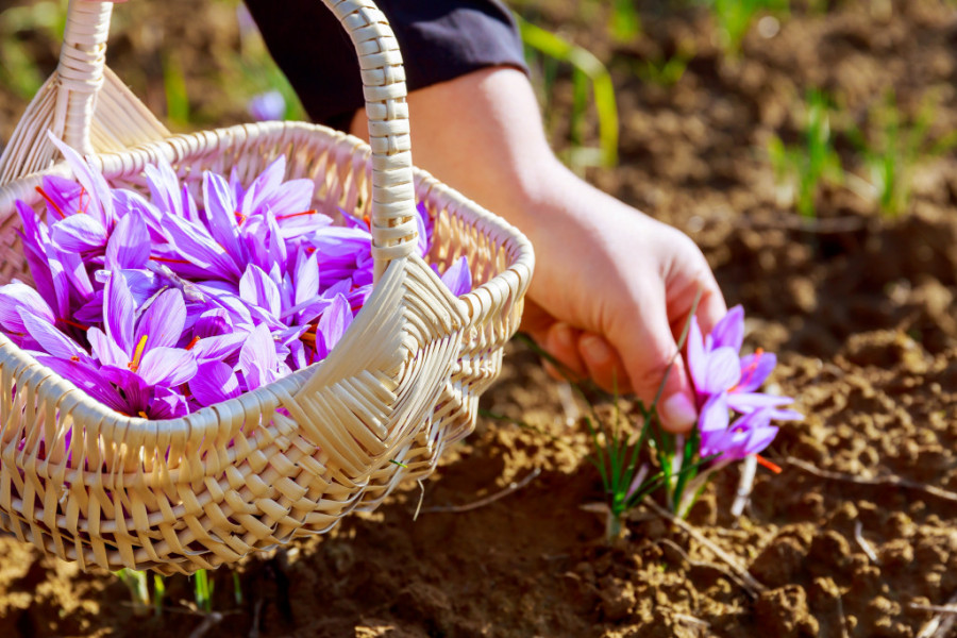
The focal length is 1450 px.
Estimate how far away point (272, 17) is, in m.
0.608
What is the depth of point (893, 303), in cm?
76.3
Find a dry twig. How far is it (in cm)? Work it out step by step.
Position in the image: (711, 547)
Endpoints: (645, 499), (764, 590)
Apparent size = √((764 − 645)² + (590 − 499)²) = 150 px
Real size ≈ 6.0 cm
Depth = focal length × real size / apparent size = 1450 × 6.0 / 150 = 58.0 cm
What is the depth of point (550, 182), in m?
0.616
